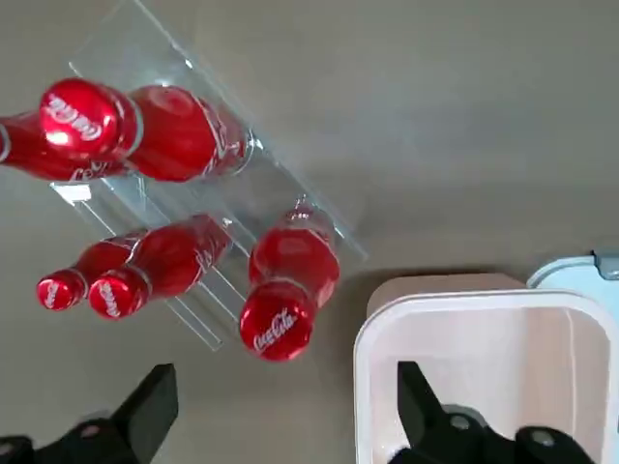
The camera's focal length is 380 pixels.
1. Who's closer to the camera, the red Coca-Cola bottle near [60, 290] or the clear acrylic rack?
The red Coca-Cola bottle.
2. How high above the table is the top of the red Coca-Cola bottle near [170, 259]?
273 mm.
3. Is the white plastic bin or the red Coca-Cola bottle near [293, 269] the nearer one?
The red Coca-Cola bottle.
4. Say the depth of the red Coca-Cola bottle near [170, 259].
255 mm.
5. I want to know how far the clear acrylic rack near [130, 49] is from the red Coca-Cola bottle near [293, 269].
412 mm.
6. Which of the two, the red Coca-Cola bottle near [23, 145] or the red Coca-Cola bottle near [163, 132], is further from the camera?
The red Coca-Cola bottle near [23, 145].
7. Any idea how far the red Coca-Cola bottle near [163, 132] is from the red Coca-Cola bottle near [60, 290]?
184 mm.
